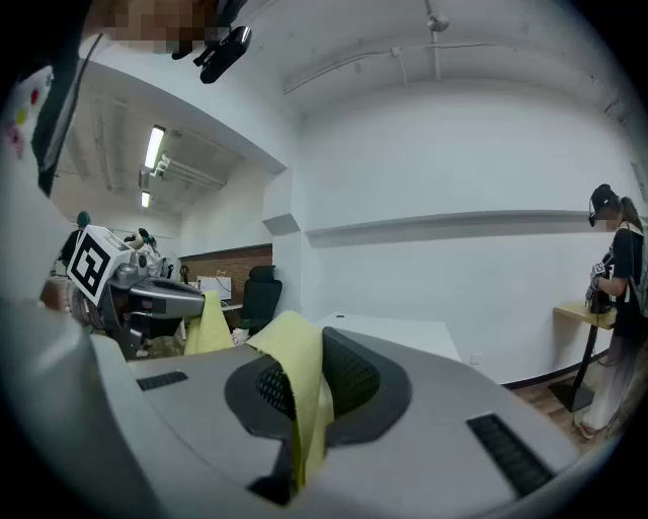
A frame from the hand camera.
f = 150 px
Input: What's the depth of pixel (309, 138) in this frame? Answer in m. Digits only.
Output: 1.543
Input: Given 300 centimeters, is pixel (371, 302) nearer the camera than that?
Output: Yes.
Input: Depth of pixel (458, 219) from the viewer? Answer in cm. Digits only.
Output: 92.6
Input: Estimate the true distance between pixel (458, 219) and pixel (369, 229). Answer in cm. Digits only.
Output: 72.5
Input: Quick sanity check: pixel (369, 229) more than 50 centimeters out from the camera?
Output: Yes.
